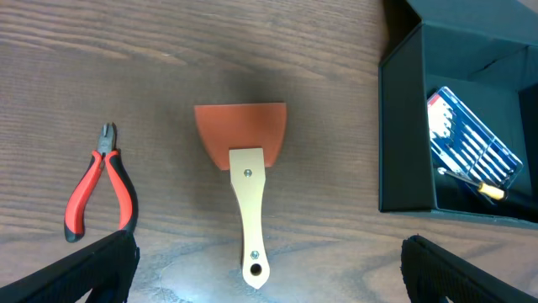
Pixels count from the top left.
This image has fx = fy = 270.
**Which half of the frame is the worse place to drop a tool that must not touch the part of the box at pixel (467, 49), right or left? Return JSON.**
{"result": "right"}

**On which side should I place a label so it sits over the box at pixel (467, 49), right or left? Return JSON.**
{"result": "right"}

